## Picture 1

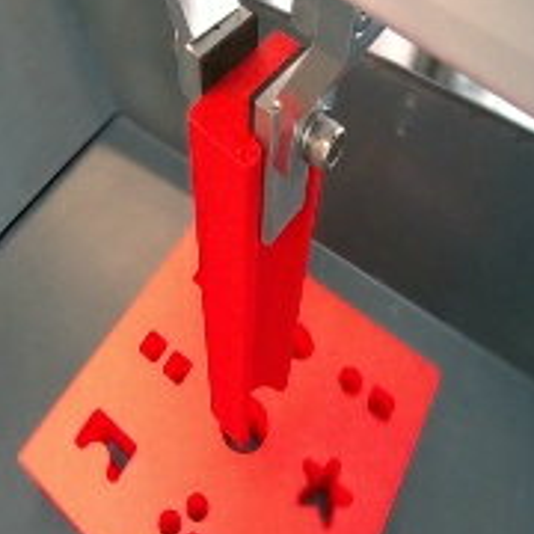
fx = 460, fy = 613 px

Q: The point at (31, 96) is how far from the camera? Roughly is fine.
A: 0.49 metres
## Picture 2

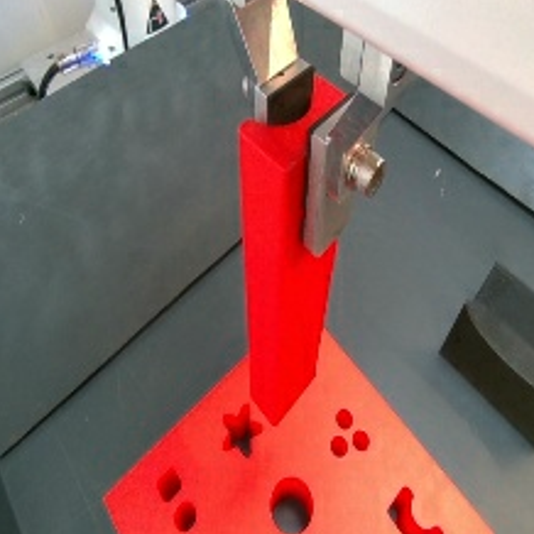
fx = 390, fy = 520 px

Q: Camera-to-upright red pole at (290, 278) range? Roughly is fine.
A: 0.16 metres
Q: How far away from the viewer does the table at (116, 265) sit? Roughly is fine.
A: 0.41 metres
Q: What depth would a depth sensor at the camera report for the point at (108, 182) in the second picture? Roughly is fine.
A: 0.39 metres
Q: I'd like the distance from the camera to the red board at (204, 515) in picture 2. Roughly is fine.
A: 0.31 metres
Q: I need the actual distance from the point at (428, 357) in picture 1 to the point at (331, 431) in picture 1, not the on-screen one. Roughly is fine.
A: 0.14 metres
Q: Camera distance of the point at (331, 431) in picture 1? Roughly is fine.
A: 0.34 metres
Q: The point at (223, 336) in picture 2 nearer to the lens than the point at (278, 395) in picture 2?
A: nope
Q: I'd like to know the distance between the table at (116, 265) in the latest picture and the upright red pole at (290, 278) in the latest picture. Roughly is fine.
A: 0.30 metres
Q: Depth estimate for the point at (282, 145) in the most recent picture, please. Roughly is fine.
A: 0.13 metres
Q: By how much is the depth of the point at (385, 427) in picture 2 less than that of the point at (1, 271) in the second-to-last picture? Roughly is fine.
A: 0.10 metres
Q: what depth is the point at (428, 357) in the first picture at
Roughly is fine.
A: 0.44 metres
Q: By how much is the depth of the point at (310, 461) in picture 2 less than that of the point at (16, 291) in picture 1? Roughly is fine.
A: 0.11 metres
